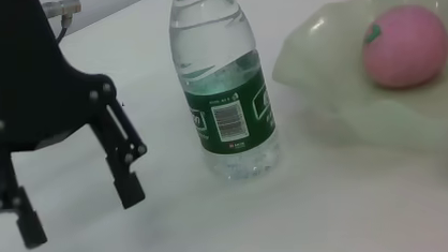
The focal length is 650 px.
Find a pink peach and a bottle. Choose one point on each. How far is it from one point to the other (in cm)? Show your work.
Pink peach: pixel (403, 45), depth ≈ 50.0 cm
Bottle: pixel (219, 71), depth ≈ 45.1 cm
Gap in the image plane ≈ 14.9 cm
Depth gap = 50.0 − 45.1 = 4.9 cm
Total distance = √(gap in the image plane² + depth gap²) = √(14.9² + 4.9²) = 15.7 cm
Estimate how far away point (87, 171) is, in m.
0.595
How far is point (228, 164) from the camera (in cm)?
49.5
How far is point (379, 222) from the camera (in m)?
0.422
